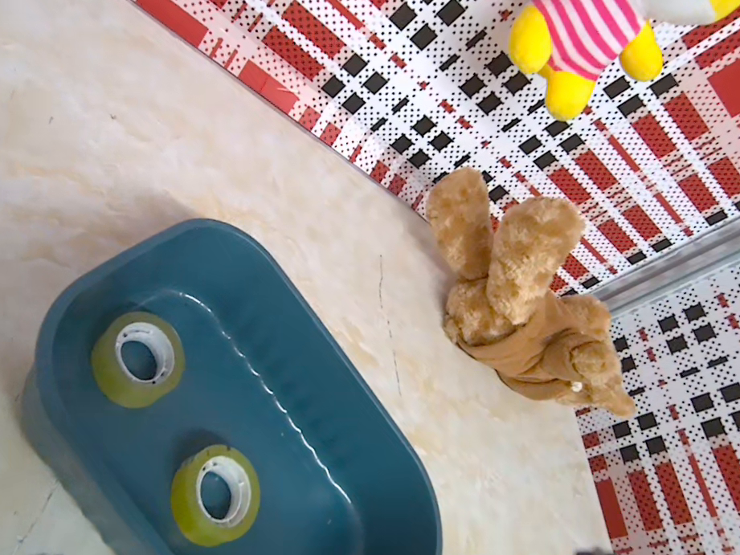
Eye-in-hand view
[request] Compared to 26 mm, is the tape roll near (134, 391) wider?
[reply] yes
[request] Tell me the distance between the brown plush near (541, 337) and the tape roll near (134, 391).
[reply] about 409 mm
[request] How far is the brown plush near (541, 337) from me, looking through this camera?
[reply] about 544 mm
